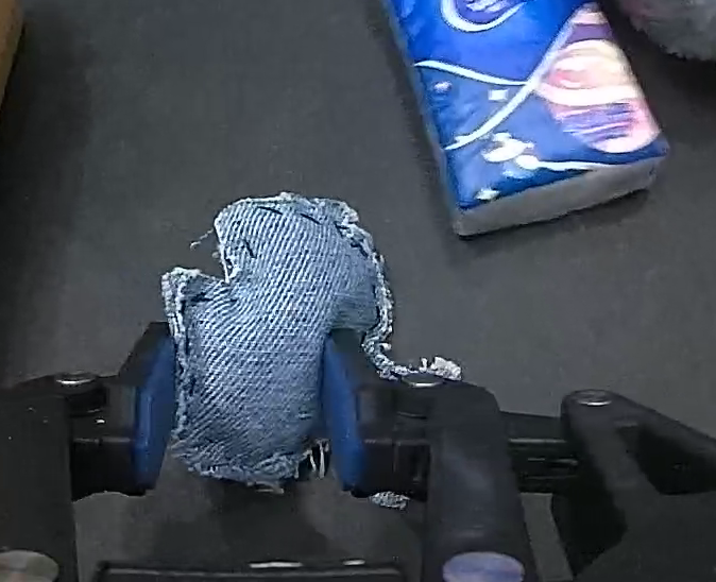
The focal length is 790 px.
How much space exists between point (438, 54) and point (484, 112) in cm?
1.8

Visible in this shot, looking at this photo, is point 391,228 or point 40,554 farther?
point 391,228

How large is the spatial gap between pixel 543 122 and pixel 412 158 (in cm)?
3.5

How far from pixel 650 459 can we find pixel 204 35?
167 mm

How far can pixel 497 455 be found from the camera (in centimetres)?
8.3

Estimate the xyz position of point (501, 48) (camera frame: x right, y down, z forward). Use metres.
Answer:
(0.033, -0.054, 0.171)

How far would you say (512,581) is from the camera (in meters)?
0.06

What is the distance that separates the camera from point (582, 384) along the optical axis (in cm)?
16.6

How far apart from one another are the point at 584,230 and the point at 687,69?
5.5 cm

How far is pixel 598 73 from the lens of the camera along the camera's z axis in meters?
0.17

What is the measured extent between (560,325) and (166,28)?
133mm

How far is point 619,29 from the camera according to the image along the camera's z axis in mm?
192

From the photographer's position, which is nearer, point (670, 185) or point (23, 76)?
point (670, 185)

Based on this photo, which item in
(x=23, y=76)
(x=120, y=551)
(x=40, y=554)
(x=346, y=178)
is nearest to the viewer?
(x=40, y=554)

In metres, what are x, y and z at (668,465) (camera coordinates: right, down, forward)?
(0.036, 0.021, 0.085)

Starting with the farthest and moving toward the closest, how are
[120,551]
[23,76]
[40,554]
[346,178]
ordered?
[23,76]
[346,178]
[120,551]
[40,554]

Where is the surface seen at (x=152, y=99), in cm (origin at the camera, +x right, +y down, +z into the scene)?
(-5.4, -5.1, 20.1)

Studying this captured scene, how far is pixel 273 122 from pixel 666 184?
3.88 inches

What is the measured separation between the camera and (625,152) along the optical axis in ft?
0.53

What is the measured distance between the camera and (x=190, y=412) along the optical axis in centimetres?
12.5

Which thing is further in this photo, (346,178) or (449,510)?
(346,178)

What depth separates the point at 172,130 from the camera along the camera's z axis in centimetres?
19.7

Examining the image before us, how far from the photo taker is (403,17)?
0.587 ft
